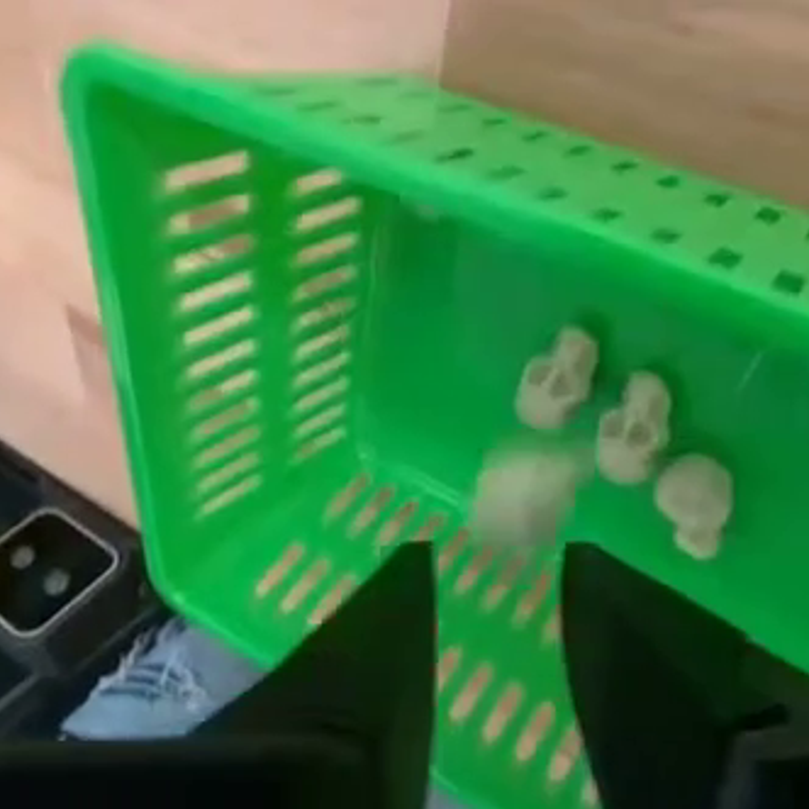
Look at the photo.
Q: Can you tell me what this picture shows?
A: Dark gripper fingers reach toward a green plastic basket with slotted sides that has a few small, pale skull-shaped objects inside.
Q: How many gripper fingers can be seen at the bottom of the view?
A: Two fingers
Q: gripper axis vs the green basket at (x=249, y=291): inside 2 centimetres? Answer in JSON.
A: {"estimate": false}
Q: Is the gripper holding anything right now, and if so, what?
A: No, its fingers are open with nothing gripped between them.
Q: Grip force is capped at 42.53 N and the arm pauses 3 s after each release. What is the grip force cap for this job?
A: 42.53 N
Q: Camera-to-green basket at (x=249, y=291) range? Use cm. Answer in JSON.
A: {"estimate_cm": 14.0}
